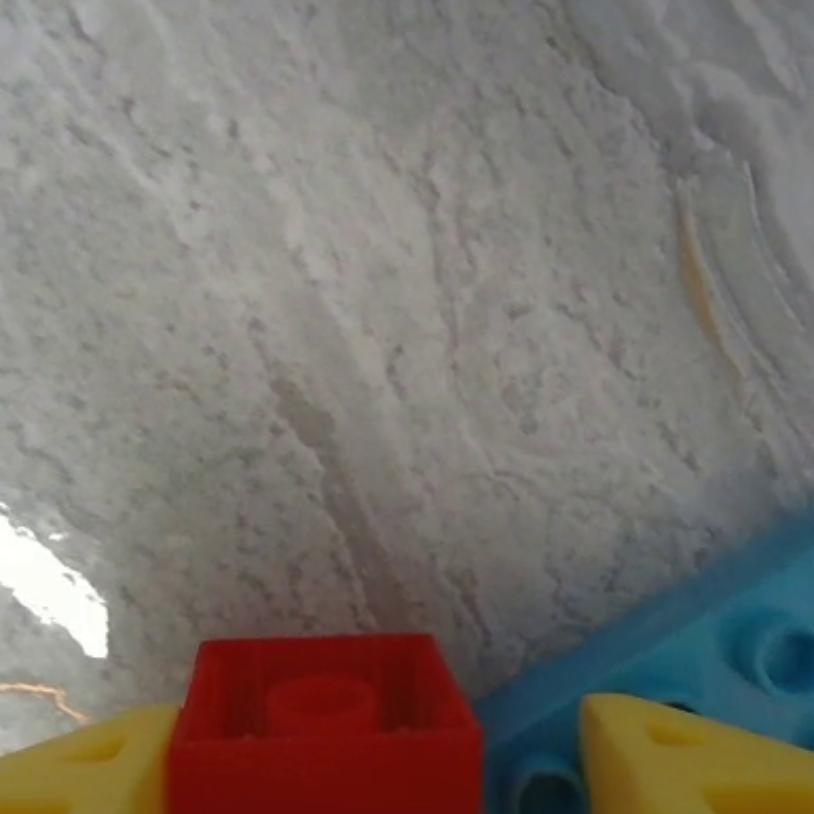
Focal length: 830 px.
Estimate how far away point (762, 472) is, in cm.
11.6
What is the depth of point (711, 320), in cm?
11.4
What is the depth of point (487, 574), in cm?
11.5
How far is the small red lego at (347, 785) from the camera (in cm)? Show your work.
Physical size ≈ 2.9 cm
Opposite edges: (168, 785), (481, 785)
Size in the image = 481 - 168 = 313 px
Distance from the camera = focal length * physical size / size in the image = 830 * 2.9 / 313 = 7.7 cm
